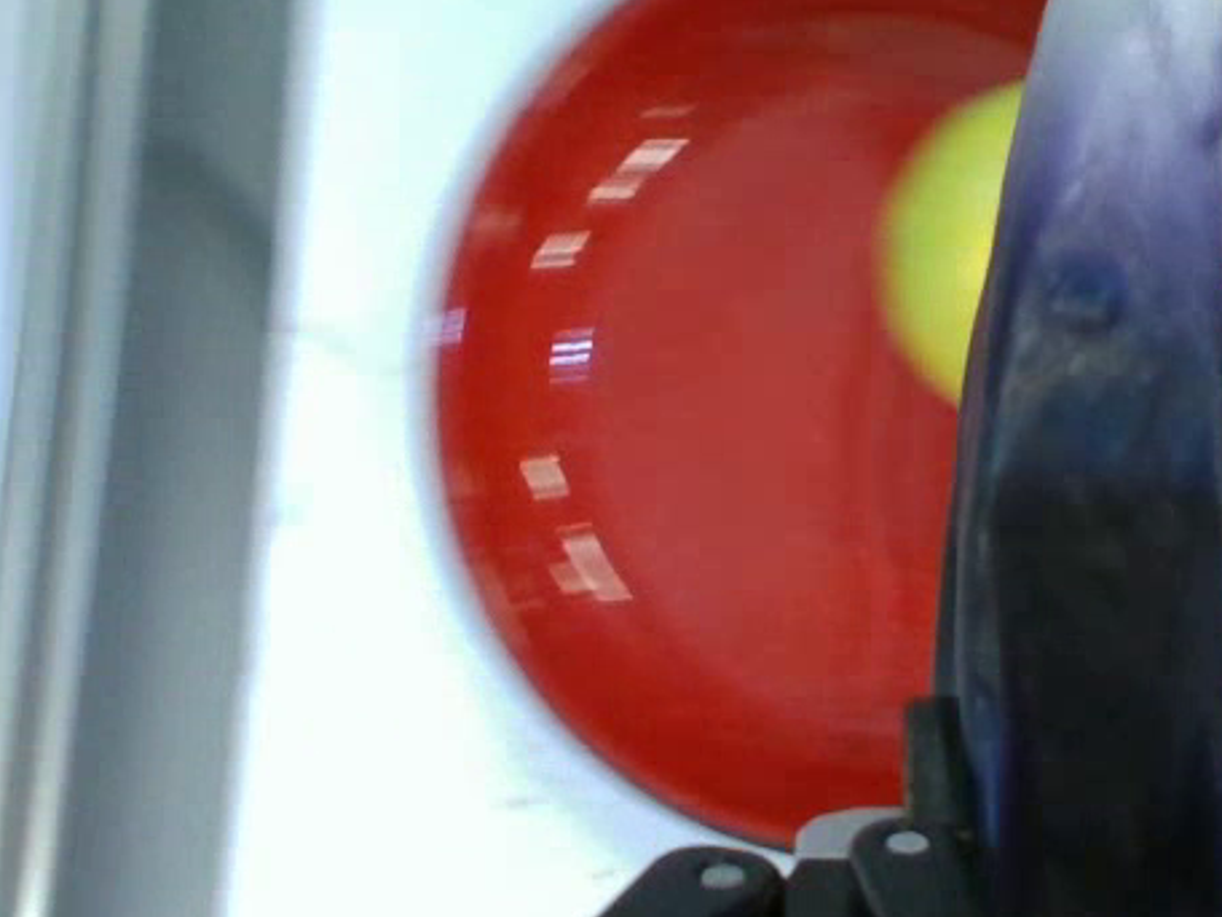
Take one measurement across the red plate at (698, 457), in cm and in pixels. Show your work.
Physical span ≈ 14.1 cm
Edges: (448, 306), (935, 395)
Span in the image = √((935 - 448)² + (395 - 306)²) = 495 px
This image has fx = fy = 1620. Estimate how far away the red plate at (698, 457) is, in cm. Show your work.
Depth = focal length × physical span / span in the image = 1620 × 14.1 / 495 = 46.1 cm
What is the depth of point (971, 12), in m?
0.42
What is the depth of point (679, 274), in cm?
46.9
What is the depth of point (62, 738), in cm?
54.6
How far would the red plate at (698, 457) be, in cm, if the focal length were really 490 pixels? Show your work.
Depth = focal length × physical span / span in the image = 490 × 14.1 / 495 = 14.0 cm
